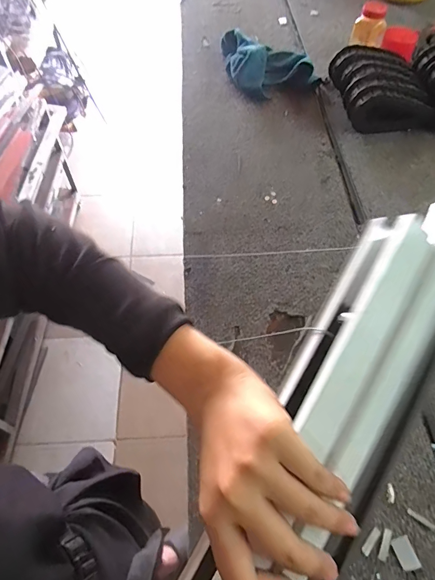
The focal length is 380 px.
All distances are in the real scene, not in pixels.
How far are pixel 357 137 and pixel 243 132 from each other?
19.4 centimetres

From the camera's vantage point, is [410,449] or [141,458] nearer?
[410,449]

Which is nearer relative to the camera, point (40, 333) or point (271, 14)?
point (271, 14)

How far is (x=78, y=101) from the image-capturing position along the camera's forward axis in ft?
6.70

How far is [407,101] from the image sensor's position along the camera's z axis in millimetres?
610

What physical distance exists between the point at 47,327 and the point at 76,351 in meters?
0.16

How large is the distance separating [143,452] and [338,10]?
128.7cm

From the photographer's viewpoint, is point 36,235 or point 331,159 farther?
point 331,159

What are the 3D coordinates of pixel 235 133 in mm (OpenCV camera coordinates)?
(31, -274, 663)

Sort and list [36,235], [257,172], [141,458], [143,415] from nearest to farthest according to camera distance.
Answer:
[36,235] < [257,172] < [141,458] < [143,415]

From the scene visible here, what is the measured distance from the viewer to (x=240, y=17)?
0.86 meters

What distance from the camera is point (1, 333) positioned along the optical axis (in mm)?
1177

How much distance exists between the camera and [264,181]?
597mm

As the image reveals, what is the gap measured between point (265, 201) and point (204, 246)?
0.411 ft

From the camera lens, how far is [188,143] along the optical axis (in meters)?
0.65

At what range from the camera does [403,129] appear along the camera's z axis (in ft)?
2.14

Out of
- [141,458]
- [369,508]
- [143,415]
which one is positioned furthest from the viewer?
[143,415]

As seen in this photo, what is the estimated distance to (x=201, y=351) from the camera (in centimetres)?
25.8

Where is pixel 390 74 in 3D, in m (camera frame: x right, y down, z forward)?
(0.287, -0.358, 0.630)

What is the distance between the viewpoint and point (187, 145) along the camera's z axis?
64.5cm

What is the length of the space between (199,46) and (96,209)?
129.7cm

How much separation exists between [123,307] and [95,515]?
0.26 metres

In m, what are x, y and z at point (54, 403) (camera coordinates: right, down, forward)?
(-0.585, 0.407, 1.364)
